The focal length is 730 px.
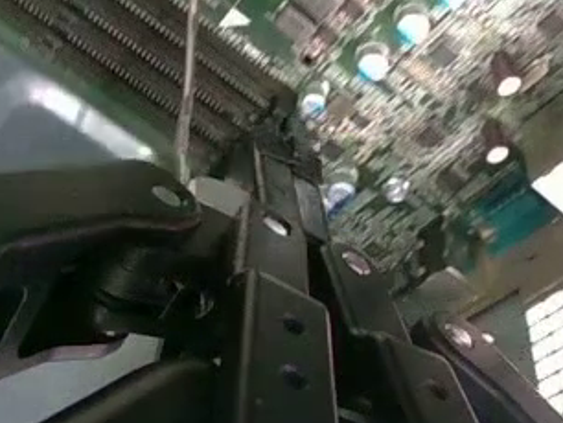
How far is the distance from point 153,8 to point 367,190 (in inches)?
3.41

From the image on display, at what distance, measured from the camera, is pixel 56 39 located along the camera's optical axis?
212mm

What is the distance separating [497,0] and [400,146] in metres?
0.05

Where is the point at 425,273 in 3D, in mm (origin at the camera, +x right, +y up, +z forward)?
(43, -19, 227)

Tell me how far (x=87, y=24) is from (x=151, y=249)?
12.5cm

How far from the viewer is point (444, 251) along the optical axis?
22.4 centimetres

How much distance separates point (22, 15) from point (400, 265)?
0.14 m

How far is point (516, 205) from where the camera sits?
22.2cm

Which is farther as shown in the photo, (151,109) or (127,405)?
(151,109)

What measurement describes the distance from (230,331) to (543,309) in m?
0.14

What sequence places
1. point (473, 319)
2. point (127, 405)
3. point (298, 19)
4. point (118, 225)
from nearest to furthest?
1. point (127, 405)
2. point (118, 225)
3. point (298, 19)
4. point (473, 319)

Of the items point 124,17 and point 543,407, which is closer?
point 543,407

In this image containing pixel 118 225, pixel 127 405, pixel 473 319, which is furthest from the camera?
pixel 473 319

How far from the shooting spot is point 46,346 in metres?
0.10

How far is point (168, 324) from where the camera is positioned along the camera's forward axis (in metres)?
0.11

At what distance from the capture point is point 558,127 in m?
0.20

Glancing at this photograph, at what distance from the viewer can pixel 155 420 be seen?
7.5 cm

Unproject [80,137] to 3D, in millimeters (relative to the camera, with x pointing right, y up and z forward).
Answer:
(-63, 23, 223)

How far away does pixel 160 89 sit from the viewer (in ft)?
0.72

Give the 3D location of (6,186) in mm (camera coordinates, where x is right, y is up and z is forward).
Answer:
(-35, 3, 90)

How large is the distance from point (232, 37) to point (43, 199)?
0.411ft

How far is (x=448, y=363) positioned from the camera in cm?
11.1

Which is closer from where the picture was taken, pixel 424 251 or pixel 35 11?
pixel 35 11
